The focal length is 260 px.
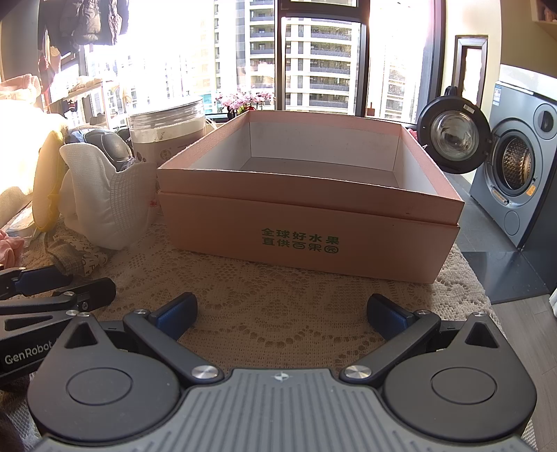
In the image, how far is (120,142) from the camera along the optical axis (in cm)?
24.3

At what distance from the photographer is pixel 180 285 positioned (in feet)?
0.56

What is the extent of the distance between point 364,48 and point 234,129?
2061mm

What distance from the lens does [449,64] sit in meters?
1.46

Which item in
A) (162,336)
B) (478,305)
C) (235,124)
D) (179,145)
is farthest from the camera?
(235,124)

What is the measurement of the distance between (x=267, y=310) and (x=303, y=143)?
245mm

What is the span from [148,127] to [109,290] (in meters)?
0.13

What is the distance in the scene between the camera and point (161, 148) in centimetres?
19.5

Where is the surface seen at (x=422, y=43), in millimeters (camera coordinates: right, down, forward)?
(1237, -1686, 1562)

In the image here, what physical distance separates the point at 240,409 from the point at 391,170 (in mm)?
356

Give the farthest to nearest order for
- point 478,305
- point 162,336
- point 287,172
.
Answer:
point 287,172, point 478,305, point 162,336

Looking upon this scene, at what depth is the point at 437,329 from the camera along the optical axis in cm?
7.5

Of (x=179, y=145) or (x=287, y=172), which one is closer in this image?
(x=179, y=145)

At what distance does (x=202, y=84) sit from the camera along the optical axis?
6.494 ft

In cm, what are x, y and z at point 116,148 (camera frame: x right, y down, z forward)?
(-18.3, -9.6, 23.2)

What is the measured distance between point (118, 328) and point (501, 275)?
1.34 metres

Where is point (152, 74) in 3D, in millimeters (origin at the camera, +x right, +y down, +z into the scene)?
(-1215, -1513, 1866)

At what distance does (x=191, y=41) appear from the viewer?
5.631ft

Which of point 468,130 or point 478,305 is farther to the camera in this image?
point 468,130

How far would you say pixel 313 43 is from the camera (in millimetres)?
1690

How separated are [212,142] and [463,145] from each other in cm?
162.3

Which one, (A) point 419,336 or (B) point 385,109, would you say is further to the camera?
(B) point 385,109

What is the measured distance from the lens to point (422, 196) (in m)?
0.13
